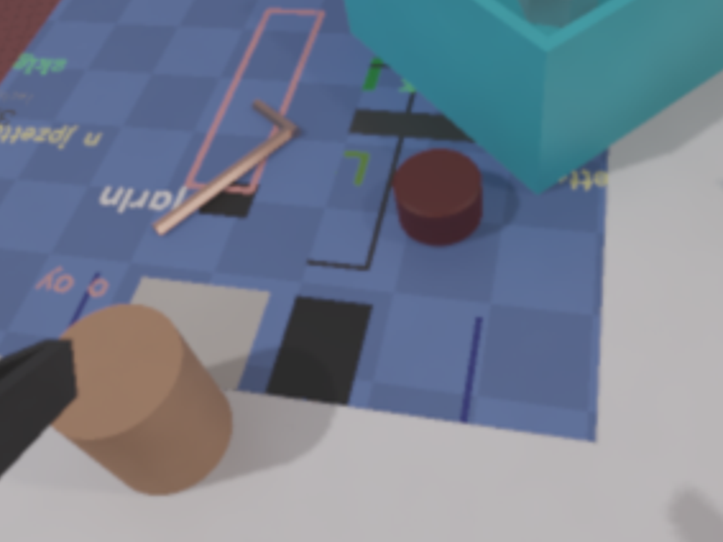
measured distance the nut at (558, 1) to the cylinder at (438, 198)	5.7 in
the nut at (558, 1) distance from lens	14.7 in
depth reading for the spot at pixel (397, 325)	12.0 in
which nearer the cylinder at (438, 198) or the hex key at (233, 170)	The cylinder
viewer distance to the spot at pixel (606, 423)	10.6 in
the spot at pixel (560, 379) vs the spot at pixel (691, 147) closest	The spot at pixel (560, 379)
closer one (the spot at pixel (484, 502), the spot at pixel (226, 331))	The spot at pixel (484, 502)
